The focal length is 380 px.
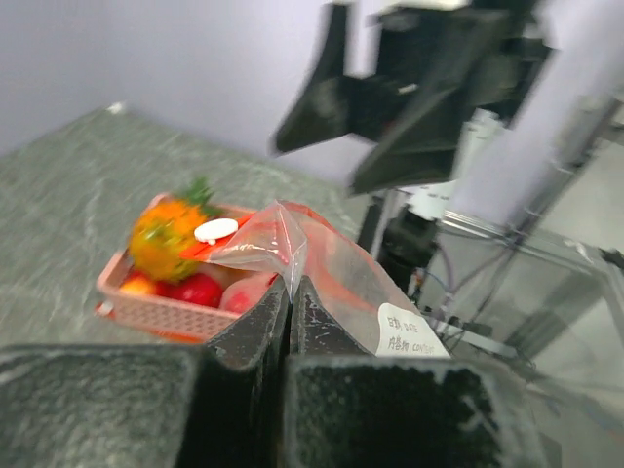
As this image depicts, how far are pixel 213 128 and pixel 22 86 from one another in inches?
15.03

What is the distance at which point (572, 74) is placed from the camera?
0.674 metres

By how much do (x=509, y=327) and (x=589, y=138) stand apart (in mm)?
617

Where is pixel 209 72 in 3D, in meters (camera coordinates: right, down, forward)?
(-0.231, -0.372, 0.861)

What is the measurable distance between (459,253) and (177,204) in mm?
678

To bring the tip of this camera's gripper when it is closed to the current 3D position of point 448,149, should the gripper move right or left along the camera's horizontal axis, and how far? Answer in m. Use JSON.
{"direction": "right", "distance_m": 0.089}

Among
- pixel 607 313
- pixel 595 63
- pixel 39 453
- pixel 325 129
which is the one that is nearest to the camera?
pixel 39 453

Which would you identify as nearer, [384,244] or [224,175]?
[384,244]

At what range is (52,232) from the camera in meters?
0.623

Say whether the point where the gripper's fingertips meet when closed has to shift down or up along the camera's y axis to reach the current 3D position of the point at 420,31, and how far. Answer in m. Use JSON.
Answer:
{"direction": "up", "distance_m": 0.156}

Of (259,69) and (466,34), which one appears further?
(259,69)

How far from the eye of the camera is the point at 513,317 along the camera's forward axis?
1.081 meters

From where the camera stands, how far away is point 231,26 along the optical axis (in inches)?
30.83

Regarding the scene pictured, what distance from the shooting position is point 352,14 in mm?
276

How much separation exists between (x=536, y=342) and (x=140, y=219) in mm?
1110

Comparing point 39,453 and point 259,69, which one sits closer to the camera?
point 39,453

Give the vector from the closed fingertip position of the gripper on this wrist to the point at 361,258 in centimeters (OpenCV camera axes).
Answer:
(2.5, -0.7, 5.0)

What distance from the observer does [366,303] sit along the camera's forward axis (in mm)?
185

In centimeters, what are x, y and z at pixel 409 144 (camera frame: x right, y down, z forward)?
(6.1, -5.7, 23.7)

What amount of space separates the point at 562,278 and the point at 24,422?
3.736 ft

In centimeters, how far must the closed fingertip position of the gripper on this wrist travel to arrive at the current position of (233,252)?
3.4

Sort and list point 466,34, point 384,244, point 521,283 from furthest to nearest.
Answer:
point 521,283 > point 384,244 > point 466,34

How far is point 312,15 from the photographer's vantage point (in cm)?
72.6

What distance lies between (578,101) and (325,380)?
868 millimetres

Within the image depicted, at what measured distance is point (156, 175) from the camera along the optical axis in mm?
782

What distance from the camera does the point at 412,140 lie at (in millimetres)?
236

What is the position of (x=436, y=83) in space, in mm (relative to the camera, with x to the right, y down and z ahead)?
(75, -91, 226)
